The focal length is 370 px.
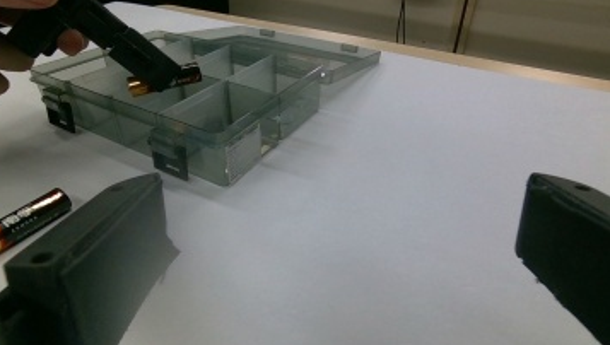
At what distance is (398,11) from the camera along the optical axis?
146.8cm

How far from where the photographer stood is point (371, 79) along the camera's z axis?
37.6 cm

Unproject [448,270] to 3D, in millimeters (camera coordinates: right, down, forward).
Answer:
(71, 49, 184)

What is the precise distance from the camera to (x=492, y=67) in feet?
1.520

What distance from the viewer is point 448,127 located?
0.298 meters

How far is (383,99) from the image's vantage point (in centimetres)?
33.8

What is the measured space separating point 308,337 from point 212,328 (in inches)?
1.62

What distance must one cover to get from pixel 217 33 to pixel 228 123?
0.268 meters

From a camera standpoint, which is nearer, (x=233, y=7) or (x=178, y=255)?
(x=178, y=255)

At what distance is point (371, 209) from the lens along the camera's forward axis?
22.0 centimetres

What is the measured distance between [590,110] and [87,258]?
0.395 meters

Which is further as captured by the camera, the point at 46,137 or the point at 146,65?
the point at 46,137

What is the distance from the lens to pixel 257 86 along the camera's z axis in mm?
307

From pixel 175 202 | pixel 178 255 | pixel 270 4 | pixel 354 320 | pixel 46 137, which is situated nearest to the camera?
pixel 354 320

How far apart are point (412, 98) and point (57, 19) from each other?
0.276 metres

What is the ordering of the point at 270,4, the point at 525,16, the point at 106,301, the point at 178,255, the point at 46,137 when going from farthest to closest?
1. the point at 270,4
2. the point at 525,16
3. the point at 46,137
4. the point at 178,255
5. the point at 106,301

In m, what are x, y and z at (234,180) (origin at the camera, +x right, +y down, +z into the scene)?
(-0.045, 0.005, 0.239)

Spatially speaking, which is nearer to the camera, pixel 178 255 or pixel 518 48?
pixel 178 255

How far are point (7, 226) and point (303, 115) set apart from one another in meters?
0.197

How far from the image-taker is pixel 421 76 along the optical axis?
38.5 centimetres

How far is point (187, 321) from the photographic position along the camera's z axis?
16.4 cm

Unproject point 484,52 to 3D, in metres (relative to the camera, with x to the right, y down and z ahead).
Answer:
(0.707, -0.475, 1.436)

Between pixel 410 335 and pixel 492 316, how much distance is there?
3.9cm
